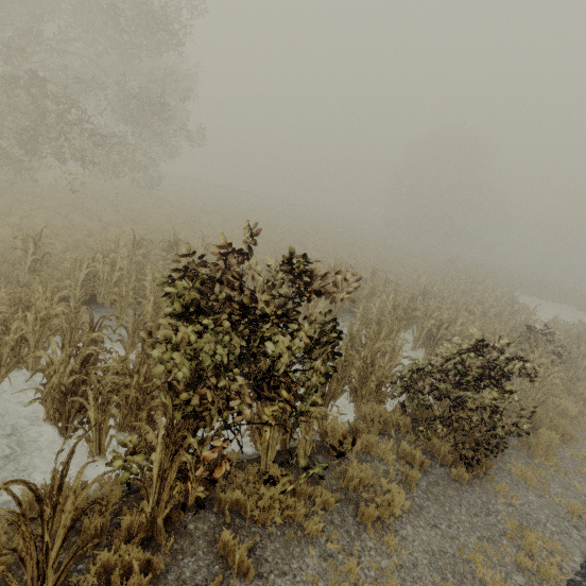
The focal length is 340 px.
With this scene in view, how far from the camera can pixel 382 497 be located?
5290 millimetres

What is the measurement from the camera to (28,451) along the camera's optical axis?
5083 mm

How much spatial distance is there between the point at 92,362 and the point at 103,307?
395cm

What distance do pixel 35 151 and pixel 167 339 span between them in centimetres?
1745

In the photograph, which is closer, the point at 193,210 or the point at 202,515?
the point at 202,515

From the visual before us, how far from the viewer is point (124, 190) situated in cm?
2420

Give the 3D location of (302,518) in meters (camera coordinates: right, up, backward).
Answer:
(0.11, -3.12, -4.94)

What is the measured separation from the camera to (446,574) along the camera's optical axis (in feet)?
16.3

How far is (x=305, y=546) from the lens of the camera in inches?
184

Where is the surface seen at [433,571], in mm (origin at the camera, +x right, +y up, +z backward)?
(1892, -3763, -4944)

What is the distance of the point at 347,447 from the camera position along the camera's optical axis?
6785 millimetres

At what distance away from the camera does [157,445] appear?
3659mm

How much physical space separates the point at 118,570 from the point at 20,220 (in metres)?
13.4

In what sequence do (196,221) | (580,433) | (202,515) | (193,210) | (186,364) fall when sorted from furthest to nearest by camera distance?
(193,210) > (196,221) > (580,433) > (202,515) > (186,364)

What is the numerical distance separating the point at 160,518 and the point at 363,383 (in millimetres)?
5101

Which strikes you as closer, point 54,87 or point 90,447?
point 90,447

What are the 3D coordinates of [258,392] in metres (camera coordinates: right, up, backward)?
(-0.53, -1.45, -5.12)

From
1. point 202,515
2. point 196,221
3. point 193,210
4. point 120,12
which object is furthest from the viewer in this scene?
point 193,210

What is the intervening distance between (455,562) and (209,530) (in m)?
3.54

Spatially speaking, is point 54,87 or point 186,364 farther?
point 54,87

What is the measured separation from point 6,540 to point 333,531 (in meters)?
3.96

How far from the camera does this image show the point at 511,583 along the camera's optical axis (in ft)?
16.9
